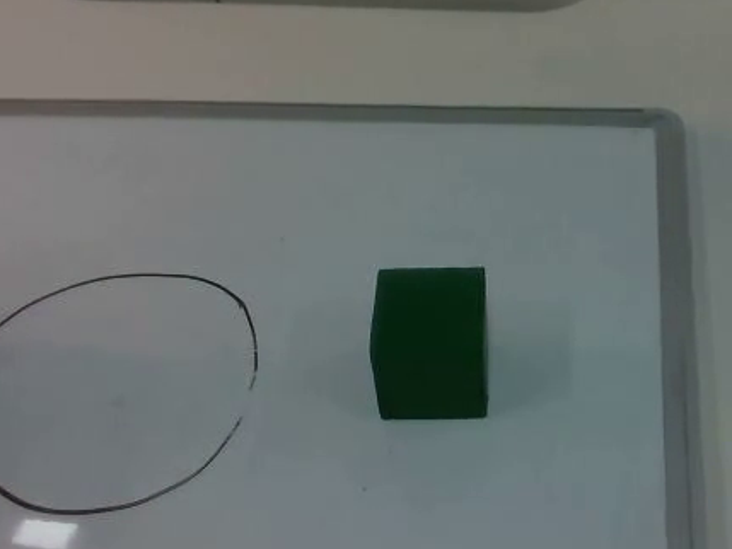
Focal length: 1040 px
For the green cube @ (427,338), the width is 0.048 metres.
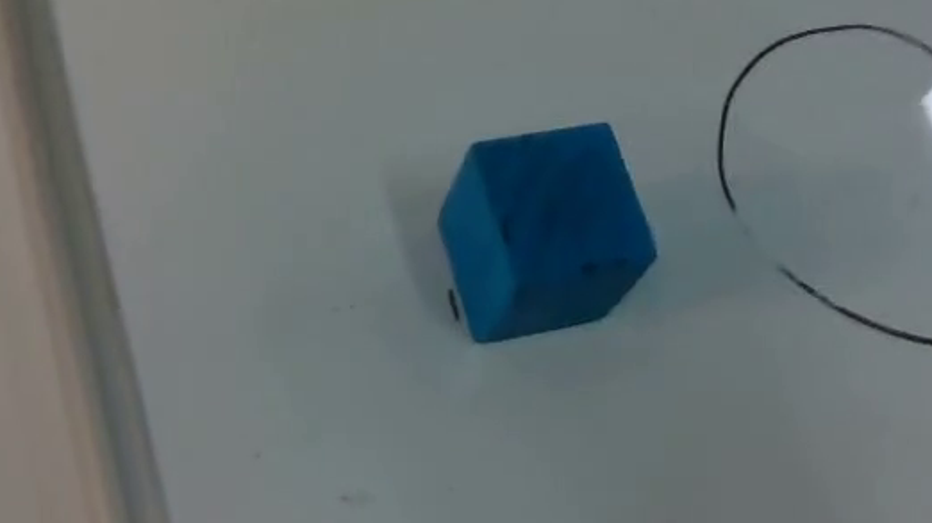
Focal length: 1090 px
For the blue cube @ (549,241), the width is 0.067 metres.
